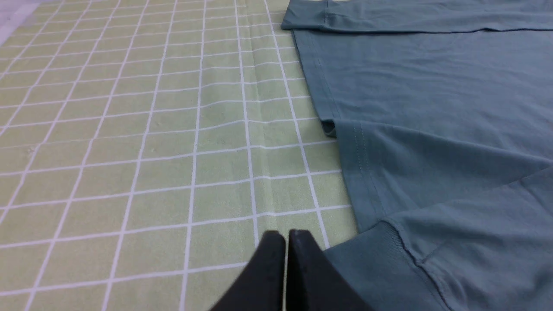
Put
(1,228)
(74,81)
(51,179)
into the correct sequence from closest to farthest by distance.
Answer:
1. (1,228)
2. (51,179)
3. (74,81)

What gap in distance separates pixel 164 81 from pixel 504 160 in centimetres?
34.4

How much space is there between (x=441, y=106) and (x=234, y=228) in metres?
0.238

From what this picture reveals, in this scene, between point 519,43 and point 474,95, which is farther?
point 519,43

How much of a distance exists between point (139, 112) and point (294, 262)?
33.8 cm

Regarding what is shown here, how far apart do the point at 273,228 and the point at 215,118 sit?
0.149 m

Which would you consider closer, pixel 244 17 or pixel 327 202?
pixel 327 202

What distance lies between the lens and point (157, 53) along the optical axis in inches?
19.32

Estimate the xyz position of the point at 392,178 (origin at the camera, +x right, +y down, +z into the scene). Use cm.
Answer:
(9.0, 1.4, 30.7)

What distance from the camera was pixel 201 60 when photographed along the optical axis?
472 millimetres

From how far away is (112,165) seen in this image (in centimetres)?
33.3

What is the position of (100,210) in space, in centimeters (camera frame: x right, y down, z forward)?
(-13.4, 3.8, 29.4)

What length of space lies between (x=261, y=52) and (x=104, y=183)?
255 mm

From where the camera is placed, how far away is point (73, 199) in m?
0.304

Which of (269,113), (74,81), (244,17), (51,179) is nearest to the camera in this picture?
(51,179)

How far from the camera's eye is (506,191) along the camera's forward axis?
0.959ft

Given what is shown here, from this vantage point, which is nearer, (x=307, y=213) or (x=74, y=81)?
(x=307, y=213)

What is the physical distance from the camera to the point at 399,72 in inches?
17.00

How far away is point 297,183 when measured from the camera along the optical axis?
0.308 m

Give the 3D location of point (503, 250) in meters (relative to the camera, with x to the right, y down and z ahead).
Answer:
(0.146, 0.058, 0.254)

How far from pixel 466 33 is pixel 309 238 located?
0.493 meters

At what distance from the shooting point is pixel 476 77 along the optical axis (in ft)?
1.374

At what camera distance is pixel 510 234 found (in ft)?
0.862
